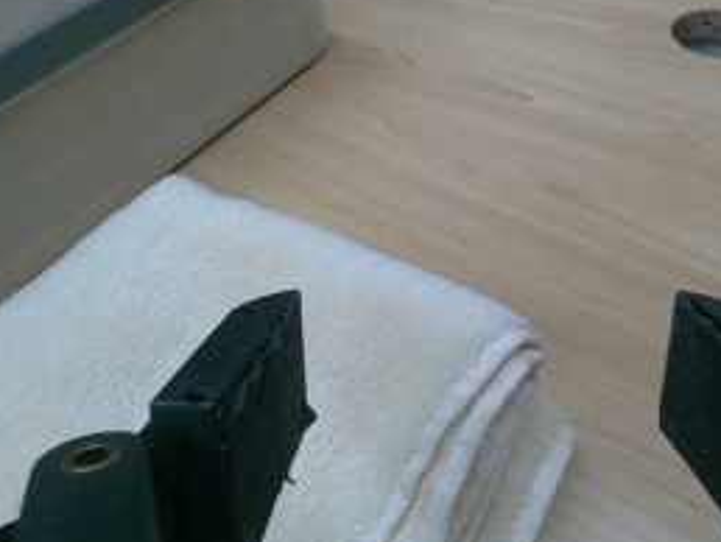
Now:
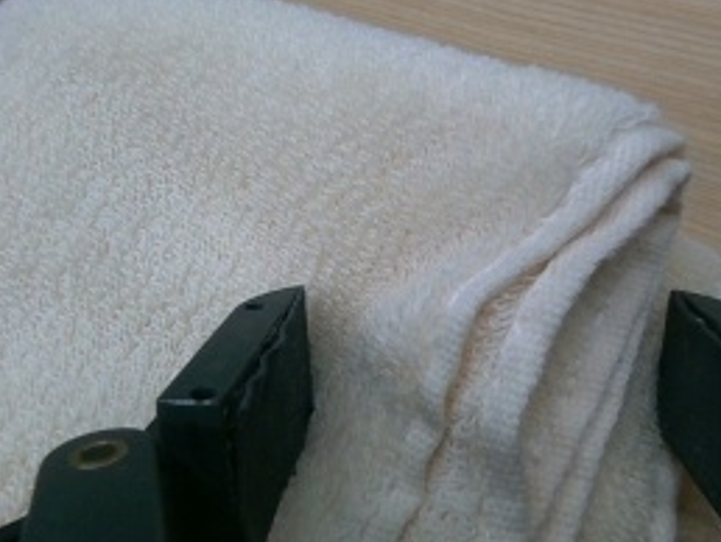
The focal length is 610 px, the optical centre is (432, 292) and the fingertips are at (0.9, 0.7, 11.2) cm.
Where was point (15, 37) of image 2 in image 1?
[158, 229]
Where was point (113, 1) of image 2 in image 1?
[223, 216]
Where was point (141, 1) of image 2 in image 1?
[240, 219]
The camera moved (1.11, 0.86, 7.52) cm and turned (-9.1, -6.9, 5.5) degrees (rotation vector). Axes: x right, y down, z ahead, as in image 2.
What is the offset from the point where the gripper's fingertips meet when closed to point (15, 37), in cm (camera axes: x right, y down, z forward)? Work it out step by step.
Same point in image 1: (158, 229)
Lens distortion: small
Without the rotation = (158, 229) rotated by (9.1, 6.9, -5.5) degrees = (227, 157)
Shift in x = 227 − 15 = 212 px
Pixels from centre = 227 − 432 = -205 px
Depth = (focal length × move right − pixels from centre × move ahead) / shift = (610 × 1.11 − (-205) × 7.52) / 212 = (677.1 − (-1541.6)) / 212 = 2218.7 / 212 = 10.5 cm
Right of the camera = (x − centre x) × depth / focal length = (15 − 432) × 10.5 / 610 = -7.2 cm
Down from the camera = (y − centre y) × depth / focal length = (37 − 292) × 10.5 / 610 = -4.4 cm
Offset = (right, down, depth) − fingertips = (-7.2, -4.4, 10.5) − (0.9, 0.7, 11.2) = (-8.1, -5.1, -0.7) cm
Would closing now pinch that exact spot? no
